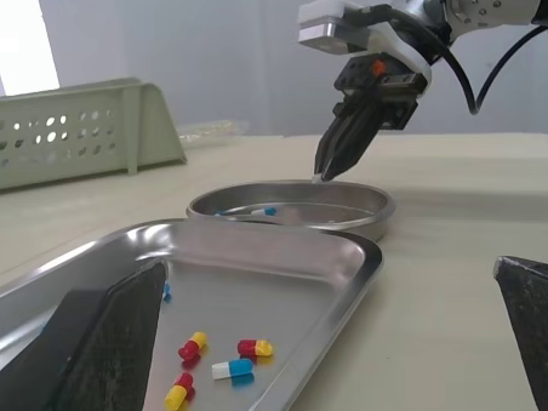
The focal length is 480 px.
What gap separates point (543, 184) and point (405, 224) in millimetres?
165

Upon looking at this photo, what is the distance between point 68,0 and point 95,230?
24.95 inches

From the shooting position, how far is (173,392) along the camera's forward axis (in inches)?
8.05

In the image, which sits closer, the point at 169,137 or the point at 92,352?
the point at 92,352

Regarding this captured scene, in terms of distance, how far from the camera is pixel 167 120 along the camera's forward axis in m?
0.653

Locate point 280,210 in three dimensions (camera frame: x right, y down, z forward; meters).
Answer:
(0.007, 0.005, 0.435)

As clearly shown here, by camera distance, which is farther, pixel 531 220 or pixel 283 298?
pixel 531 220

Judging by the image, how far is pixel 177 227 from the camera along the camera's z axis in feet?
1.203

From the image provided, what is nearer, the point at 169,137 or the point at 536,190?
the point at 536,190

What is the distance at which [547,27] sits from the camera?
0.357m

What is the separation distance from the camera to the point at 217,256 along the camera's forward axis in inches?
13.62

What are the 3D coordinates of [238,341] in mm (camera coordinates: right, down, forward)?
(-18, 72, 251)

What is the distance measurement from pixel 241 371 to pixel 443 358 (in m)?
0.095

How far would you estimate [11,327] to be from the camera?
27.5cm

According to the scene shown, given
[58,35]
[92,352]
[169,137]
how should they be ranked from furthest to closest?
1. [58,35]
2. [169,137]
3. [92,352]

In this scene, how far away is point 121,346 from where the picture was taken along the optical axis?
77 mm

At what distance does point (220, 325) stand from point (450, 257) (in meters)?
0.160

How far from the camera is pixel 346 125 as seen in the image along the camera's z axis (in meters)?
0.382

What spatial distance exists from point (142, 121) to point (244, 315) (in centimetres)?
43.7

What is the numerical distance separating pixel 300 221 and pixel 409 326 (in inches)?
6.97

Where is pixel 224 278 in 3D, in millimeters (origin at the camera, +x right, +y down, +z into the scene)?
(-32, 50, 324)

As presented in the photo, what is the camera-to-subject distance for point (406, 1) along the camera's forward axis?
0.383m

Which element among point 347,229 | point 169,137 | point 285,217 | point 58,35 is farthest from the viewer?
point 58,35
